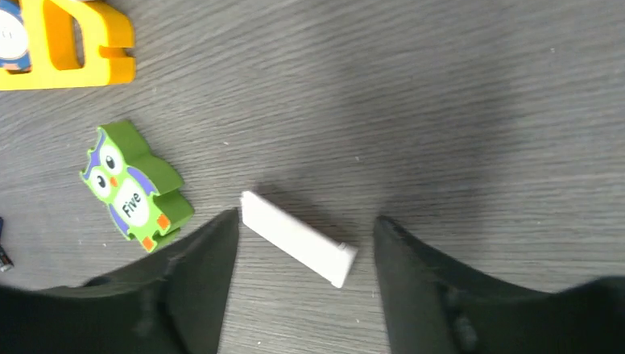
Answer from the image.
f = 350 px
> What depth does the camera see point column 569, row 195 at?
approximately 11.6cm
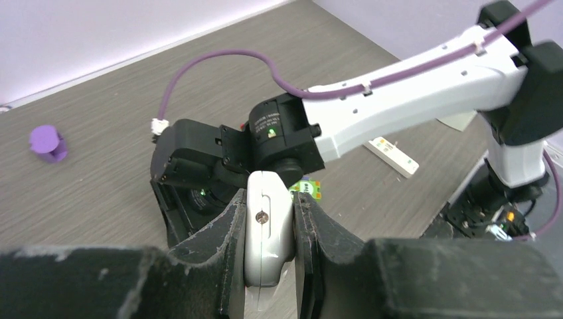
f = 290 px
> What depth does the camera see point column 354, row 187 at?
approximately 56.5cm
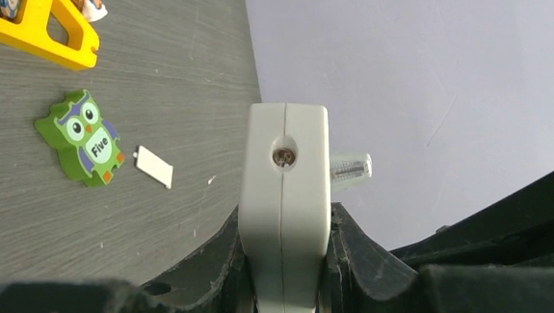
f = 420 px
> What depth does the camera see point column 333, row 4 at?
approximately 81.8cm
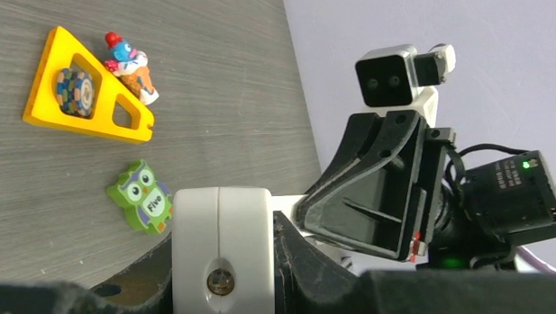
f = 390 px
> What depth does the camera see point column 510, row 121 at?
approximately 73.1cm
